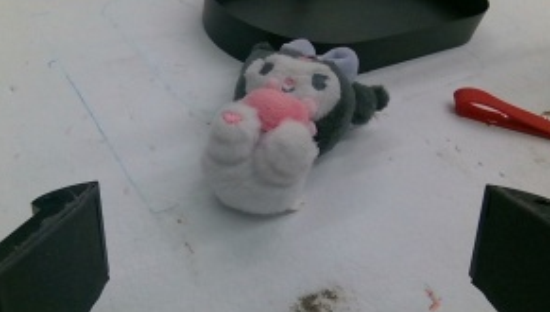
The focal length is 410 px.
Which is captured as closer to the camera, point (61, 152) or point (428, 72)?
point (61, 152)

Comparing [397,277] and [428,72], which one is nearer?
[397,277]

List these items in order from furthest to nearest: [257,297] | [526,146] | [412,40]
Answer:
1. [412,40]
2. [526,146]
3. [257,297]

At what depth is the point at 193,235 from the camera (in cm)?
19.0

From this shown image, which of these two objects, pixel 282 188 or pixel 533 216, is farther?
pixel 282 188

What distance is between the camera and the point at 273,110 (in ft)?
0.595

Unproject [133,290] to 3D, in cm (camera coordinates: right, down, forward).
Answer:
(-5.9, 5.6, 16.4)

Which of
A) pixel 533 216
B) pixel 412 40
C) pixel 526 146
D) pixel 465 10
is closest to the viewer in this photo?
pixel 533 216

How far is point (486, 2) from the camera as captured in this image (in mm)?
414

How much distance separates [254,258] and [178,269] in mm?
35

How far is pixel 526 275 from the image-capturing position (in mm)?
83

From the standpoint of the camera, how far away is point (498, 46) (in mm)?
422

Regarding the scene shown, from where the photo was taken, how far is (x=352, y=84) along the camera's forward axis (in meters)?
0.251

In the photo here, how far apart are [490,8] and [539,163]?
0.284 meters

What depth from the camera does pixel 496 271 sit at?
0.093m

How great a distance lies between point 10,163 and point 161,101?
9.4cm

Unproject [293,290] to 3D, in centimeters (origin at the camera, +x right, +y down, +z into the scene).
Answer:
(0.8, 6.0, 18.0)

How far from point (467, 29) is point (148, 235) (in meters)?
0.343

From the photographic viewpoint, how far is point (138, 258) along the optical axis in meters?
0.176

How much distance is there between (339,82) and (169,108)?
106 millimetres

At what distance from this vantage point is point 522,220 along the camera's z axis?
8.5 cm

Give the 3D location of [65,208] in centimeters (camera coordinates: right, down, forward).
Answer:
(-3.9, 1.0, 7.3)

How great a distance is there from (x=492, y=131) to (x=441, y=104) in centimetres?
4.0
